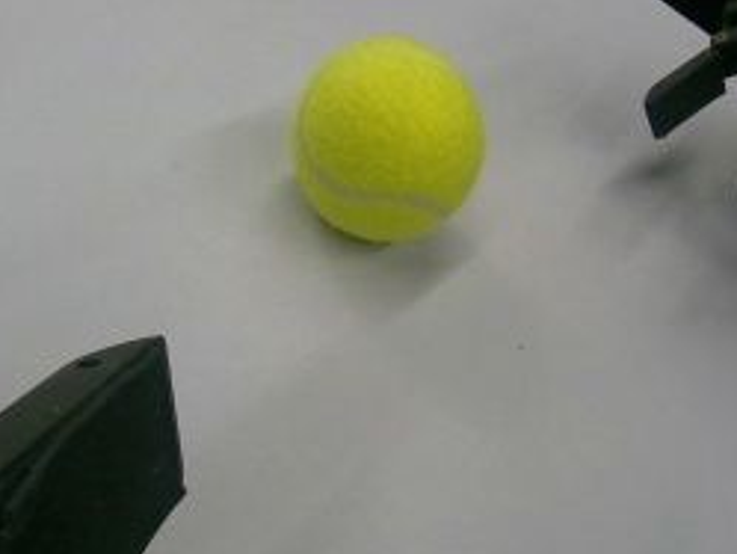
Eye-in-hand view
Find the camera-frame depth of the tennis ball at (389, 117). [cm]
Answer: 19.2 centimeters
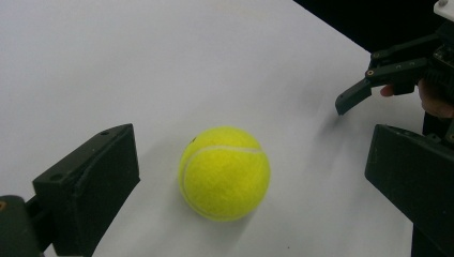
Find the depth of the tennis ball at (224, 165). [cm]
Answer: 14.0 centimeters
